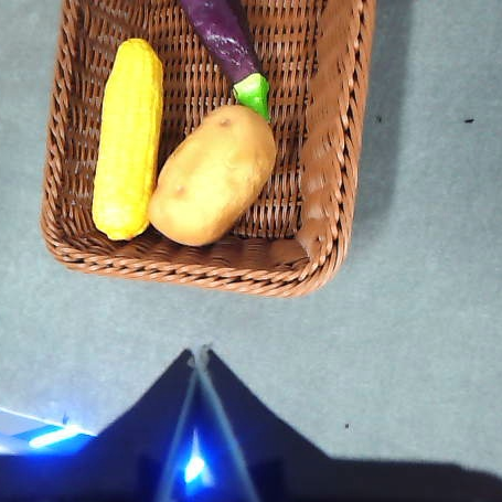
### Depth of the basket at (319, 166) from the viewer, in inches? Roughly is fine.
12in

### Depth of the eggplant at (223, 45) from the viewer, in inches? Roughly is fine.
12in

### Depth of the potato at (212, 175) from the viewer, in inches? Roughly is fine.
11in

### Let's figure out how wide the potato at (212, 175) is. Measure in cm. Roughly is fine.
6cm

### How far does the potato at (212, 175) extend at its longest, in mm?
91mm

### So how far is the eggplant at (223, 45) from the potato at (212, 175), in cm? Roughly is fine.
9cm

